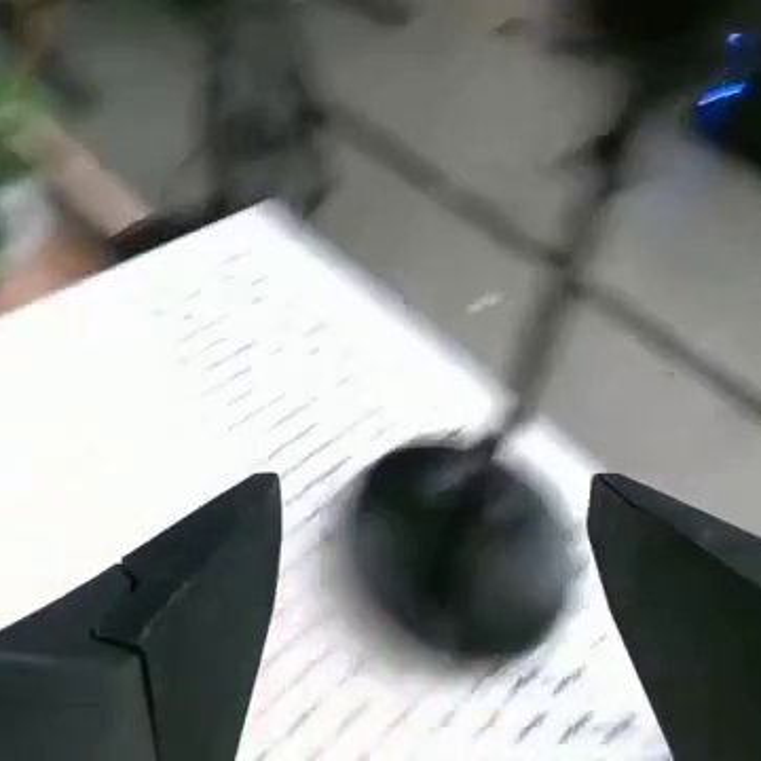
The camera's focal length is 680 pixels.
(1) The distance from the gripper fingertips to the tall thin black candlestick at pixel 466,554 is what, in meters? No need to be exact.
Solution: 0.09
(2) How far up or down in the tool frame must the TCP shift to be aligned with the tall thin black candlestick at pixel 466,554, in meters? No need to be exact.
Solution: 0.06 down
